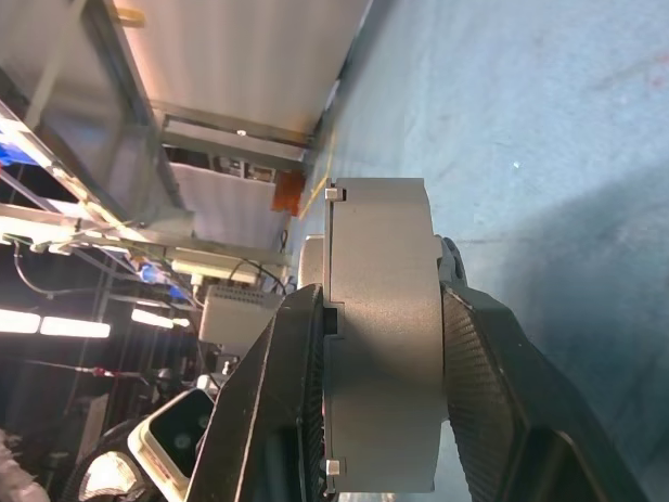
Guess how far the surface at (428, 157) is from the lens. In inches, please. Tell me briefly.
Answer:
11.6 inches, roughly.
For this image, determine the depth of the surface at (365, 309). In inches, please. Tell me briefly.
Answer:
Maybe 3.5 inches.
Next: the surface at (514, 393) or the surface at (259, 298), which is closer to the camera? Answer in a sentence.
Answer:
The surface at (514, 393) is nearer the lens.
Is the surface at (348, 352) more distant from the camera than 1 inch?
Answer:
Yep.
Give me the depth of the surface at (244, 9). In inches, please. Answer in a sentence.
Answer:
Its depth is about 30.2 inches.
